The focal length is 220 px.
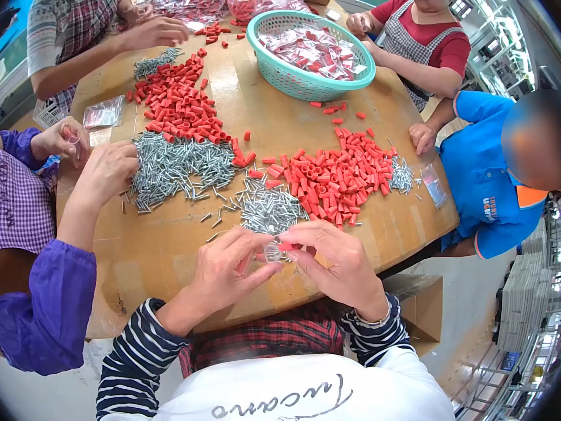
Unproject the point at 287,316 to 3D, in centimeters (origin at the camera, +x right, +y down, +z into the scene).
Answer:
(1.3, 18.9, 35.1)

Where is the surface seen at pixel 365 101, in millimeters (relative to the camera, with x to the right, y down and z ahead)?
(215, -271, 465)

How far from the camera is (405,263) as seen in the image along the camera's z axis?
66.2 centimetres

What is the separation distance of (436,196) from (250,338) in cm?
53.8

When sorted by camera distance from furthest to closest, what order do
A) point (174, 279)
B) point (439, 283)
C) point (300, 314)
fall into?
1. point (439, 283)
2. point (300, 314)
3. point (174, 279)

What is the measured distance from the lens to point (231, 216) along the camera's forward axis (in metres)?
0.332

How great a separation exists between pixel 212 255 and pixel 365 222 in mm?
289

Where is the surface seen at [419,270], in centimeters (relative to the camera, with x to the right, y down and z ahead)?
(109.6, 46.8, 139.5)

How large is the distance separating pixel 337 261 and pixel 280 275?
0.146 metres

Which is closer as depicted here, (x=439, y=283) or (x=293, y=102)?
(x=293, y=102)

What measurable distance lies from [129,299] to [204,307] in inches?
5.99

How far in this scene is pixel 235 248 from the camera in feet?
0.769

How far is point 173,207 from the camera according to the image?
0.311 meters

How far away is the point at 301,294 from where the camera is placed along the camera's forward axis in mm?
330

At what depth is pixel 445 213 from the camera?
1.506ft

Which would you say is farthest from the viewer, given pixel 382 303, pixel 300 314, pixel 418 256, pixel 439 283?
pixel 439 283

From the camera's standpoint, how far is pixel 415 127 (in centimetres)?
45.9

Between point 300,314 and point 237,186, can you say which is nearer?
point 237,186

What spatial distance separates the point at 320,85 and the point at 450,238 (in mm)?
637

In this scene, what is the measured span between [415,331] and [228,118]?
1.311m

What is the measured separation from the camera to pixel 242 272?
0.248 metres

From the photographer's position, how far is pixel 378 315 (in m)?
0.243
